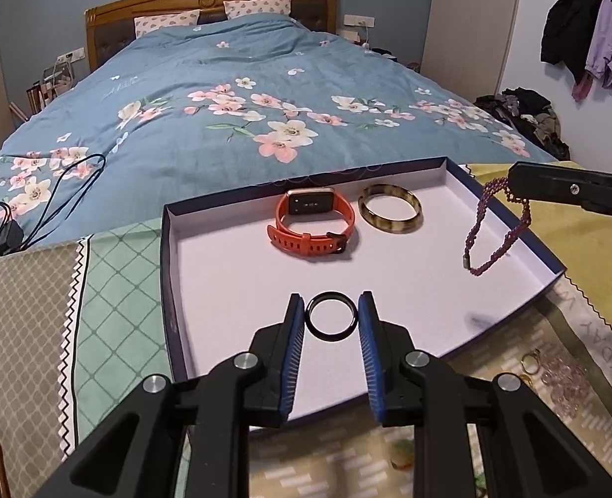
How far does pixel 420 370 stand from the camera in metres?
0.073

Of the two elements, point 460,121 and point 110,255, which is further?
point 460,121

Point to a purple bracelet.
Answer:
[495,232]

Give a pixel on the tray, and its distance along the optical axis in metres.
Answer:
(430, 296), 0.216 metres

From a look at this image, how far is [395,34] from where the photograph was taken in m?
1.960

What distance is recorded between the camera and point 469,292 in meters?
0.217

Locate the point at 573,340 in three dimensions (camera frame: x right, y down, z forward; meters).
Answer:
(0.223, 0.085, 0.175)

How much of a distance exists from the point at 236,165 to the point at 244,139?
0.064m

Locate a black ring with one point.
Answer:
(331, 316)

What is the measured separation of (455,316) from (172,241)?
8.93 inches

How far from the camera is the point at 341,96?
32.01 inches

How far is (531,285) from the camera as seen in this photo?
0.715 feet

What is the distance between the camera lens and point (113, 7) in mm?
1239

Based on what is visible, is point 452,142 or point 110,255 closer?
point 110,255

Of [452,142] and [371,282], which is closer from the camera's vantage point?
[371,282]

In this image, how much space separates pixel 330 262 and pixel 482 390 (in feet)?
0.570

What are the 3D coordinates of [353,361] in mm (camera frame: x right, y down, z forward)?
(29, 71, 181)

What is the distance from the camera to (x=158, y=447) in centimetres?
5.4

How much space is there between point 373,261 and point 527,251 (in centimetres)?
15.2

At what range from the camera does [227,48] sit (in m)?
1.201
